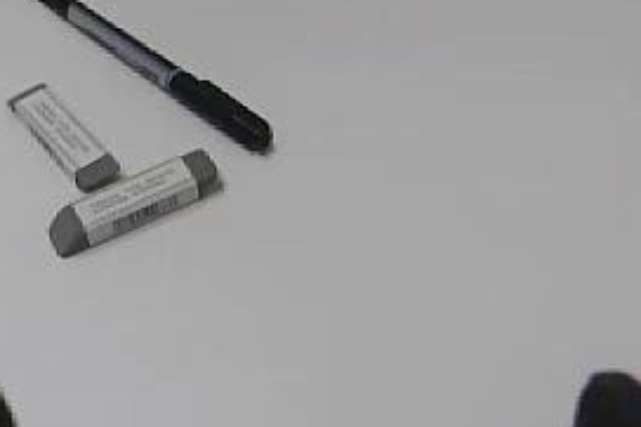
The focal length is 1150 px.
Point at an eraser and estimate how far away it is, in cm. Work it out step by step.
Pixel: (168, 187)
Edges: (52, 238), (214, 167)
Apparent span = √((214 − 52)² + (238 − 167)²) = 177 px
True span ≈ 6.4 cm
Distance from the camera = focal length × true span ÷ apparent span = 1150 × 6.4 ÷ 177 = 41.6 cm
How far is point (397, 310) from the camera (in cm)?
40.0
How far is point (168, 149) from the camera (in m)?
0.446
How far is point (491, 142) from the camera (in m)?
0.445
